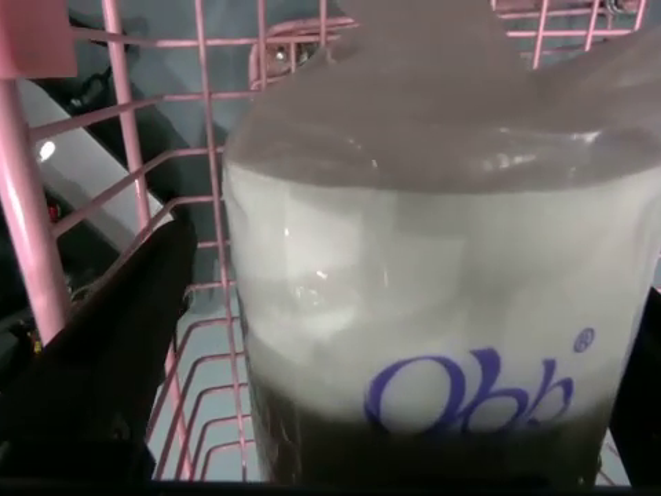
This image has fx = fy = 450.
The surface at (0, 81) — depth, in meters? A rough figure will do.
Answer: I'd say 0.08 m.
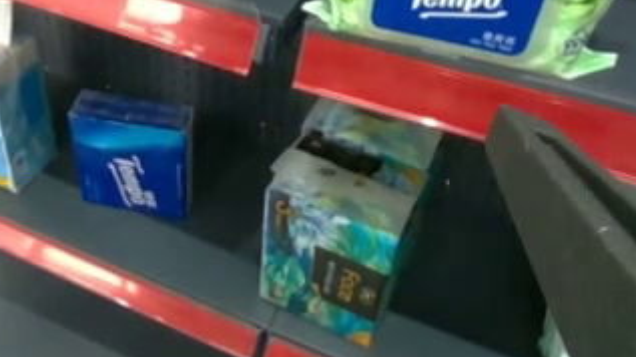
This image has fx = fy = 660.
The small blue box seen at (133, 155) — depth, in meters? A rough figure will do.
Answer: I'd say 0.81 m.
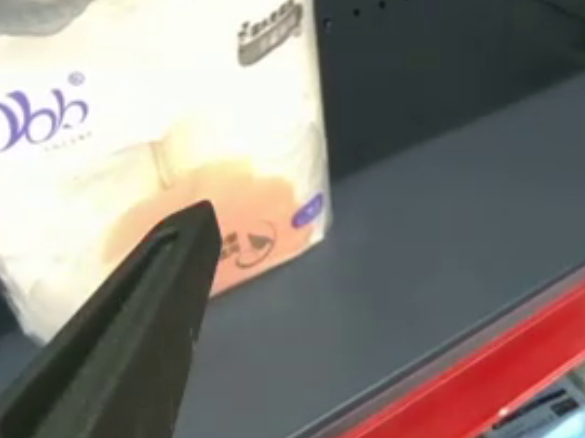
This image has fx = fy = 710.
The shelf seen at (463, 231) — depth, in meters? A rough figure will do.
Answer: I'd say 0.38 m.
